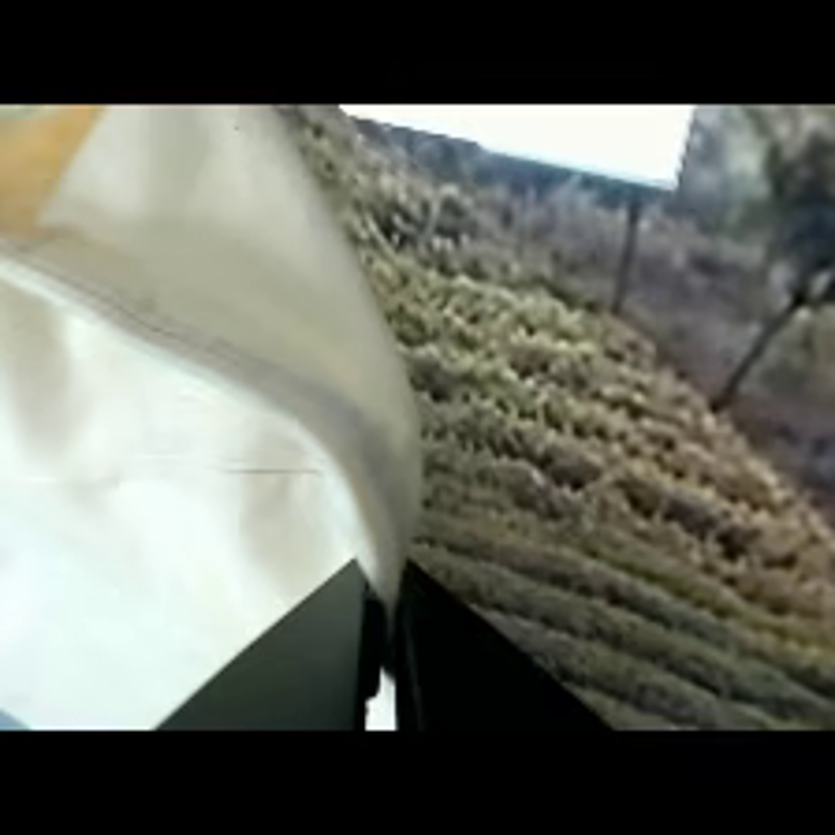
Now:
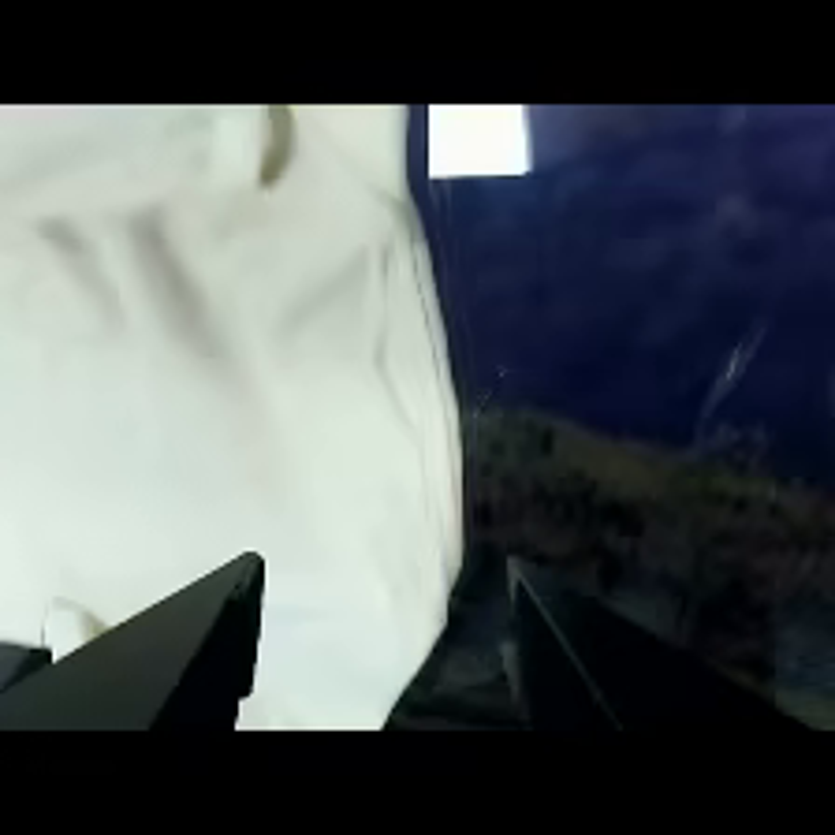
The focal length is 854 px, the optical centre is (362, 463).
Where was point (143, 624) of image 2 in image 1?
on the gripper
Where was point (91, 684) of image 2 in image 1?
on the gripper
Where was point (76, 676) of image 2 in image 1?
on the gripper
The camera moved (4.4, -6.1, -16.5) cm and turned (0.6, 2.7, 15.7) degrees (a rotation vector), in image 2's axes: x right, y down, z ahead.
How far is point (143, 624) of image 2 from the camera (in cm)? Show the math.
Match in image 1: it moves with the camera, so can't triangulate
Depth by eye ≈ 14.1 cm
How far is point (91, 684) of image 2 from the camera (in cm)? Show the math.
Match in image 1: it moves with the camera, so can't triangulate
Depth by eye ≈ 12.1 cm
